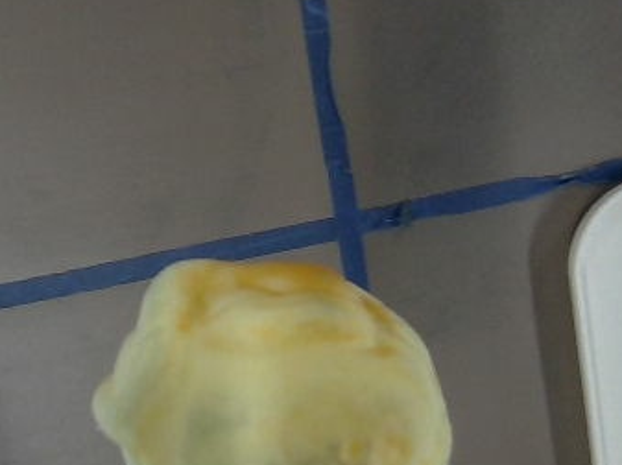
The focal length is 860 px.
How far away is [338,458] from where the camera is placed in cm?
15.1

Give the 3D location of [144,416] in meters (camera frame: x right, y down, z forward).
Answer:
(-0.030, 0.033, 0.153)

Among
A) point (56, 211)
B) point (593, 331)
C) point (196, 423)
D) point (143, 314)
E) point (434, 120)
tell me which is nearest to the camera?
point (196, 423)

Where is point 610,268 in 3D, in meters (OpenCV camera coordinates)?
(0.125, 0.016, 0.379)

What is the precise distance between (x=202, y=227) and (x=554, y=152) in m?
0.146

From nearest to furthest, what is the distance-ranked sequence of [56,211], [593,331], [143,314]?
[143,314]
[56,211]
[593,331]

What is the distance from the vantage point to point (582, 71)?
36.0 centimetres

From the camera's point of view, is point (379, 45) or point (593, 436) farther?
point (593, 436)

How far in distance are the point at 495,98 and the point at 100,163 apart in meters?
0.157

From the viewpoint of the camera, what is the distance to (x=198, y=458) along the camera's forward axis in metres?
0.147

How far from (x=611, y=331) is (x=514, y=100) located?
11.1 centimetres

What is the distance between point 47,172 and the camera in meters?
0.324

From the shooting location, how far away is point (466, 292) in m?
0.370

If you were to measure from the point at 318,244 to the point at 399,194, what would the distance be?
0.038 meters

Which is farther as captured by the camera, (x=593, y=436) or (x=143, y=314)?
(x=593, y=436)

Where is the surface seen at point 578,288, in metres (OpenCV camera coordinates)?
(0.111, 0.024, 0.373)

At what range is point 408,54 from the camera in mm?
344

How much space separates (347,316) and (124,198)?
0.192 metres

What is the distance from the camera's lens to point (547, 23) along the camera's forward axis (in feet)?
1.158

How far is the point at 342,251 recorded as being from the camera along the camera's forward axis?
0.355m

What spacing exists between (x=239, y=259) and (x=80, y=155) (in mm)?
75

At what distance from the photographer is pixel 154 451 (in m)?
0.150

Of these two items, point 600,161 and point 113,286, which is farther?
point 600,161
